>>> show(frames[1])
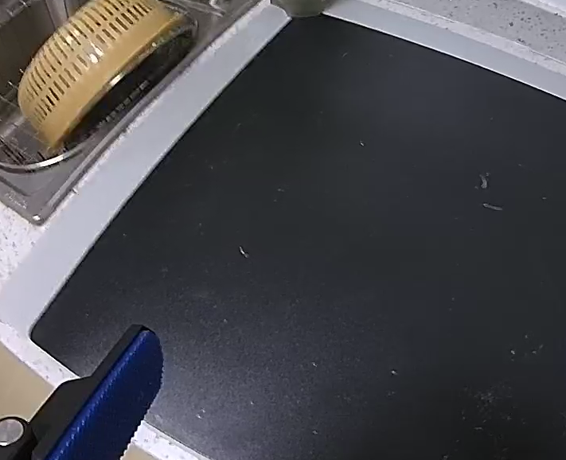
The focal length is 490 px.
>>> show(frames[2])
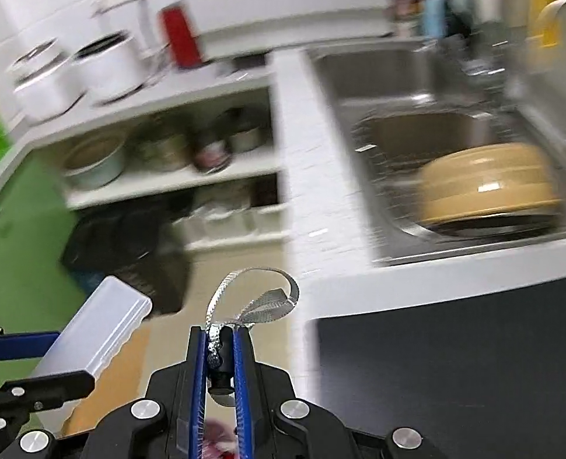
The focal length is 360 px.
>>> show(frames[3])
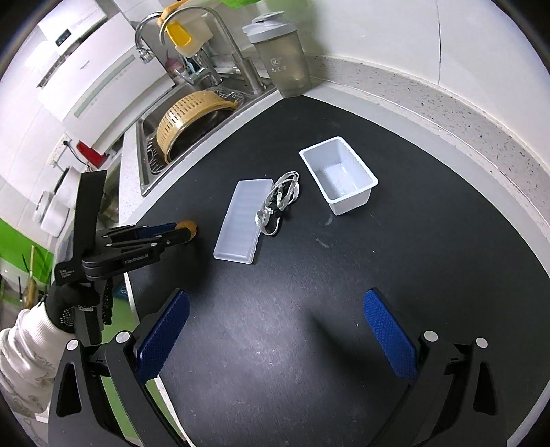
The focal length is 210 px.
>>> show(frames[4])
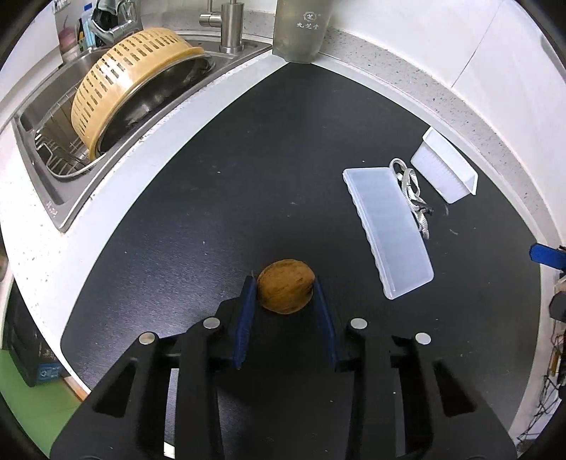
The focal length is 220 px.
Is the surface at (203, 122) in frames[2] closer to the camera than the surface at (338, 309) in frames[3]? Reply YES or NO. NO
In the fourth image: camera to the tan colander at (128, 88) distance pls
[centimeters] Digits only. 12.8
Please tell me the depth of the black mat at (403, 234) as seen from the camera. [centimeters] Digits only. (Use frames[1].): 36.4
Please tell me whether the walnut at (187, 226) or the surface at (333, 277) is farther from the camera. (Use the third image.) walnut at (187, 226)
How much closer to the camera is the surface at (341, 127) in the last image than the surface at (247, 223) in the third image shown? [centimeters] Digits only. 3.4
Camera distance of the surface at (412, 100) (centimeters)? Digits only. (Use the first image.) 44.5
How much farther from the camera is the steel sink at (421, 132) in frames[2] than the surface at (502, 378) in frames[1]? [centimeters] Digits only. 32.8
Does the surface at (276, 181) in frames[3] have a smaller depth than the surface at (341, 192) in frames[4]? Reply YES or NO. NO
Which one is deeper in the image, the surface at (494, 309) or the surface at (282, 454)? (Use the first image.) surface at (494, 309)
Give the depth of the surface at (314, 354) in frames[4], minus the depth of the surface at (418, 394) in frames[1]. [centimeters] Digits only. -17.9
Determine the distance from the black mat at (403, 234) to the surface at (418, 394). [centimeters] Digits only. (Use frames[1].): 12.4
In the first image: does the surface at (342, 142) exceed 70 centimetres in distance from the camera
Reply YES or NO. NO
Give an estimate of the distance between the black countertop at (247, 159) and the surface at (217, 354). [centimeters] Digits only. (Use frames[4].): 14.3
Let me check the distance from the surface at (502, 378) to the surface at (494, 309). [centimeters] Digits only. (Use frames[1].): 5.3
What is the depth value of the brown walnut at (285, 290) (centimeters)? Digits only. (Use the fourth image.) 11.7
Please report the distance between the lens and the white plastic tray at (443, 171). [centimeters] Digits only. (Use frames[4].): 16.8
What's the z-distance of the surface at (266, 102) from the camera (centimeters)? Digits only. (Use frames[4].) 20.2
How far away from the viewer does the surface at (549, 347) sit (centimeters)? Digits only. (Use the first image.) 30.7
